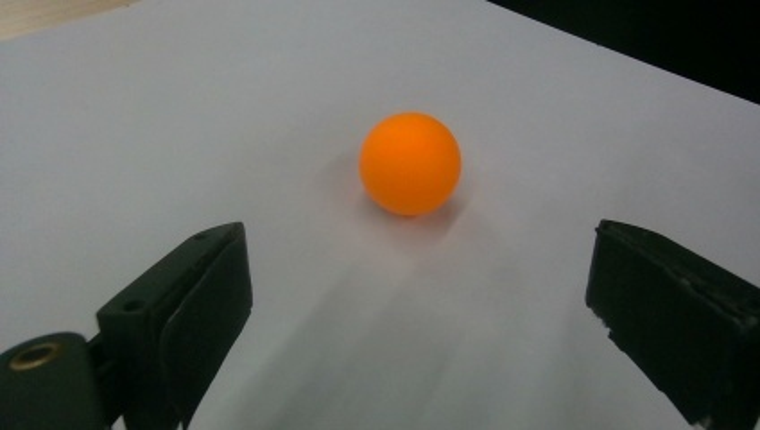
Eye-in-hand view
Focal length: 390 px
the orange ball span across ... 3.7 centimeters
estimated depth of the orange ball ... 13.6 centimeters
